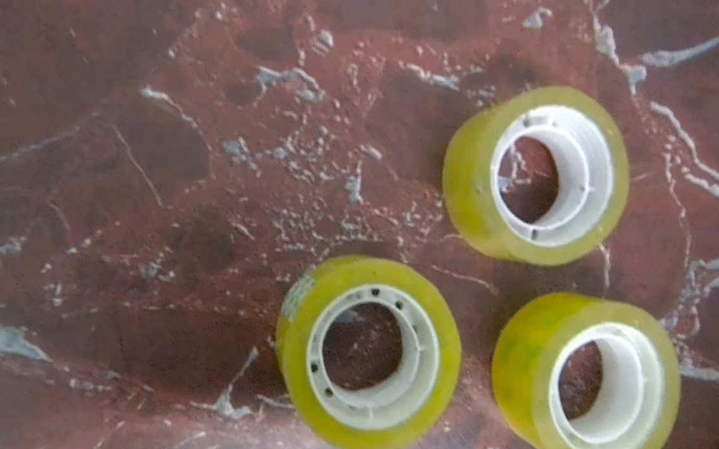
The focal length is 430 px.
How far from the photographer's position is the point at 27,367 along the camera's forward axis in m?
0.10

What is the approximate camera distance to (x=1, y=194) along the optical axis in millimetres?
101

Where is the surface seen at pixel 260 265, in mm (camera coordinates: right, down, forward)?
(-30, 11, 123)

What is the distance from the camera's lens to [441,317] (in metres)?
0.12

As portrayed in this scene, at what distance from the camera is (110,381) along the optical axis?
0.11m

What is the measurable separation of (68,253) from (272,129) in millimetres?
68

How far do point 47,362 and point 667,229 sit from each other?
0.20m

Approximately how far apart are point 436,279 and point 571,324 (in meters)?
0.04

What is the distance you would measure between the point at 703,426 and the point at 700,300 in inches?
1.56

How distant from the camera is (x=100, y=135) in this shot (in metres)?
0.11

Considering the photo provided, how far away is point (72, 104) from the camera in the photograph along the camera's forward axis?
0.352 feet

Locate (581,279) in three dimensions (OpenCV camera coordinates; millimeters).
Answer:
(68, 17, 155)

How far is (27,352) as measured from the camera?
103 millimetres

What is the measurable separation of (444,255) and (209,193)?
74 millimetres

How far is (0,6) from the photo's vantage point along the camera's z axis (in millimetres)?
101

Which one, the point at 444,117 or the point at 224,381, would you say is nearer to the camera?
the point at 224,381

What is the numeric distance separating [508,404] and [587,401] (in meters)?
0.03

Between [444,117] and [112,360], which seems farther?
[444,117]

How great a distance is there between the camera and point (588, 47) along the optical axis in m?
0.15

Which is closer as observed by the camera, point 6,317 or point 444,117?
point 6,317

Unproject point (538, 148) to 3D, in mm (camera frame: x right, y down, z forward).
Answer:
(53, -22, 149)
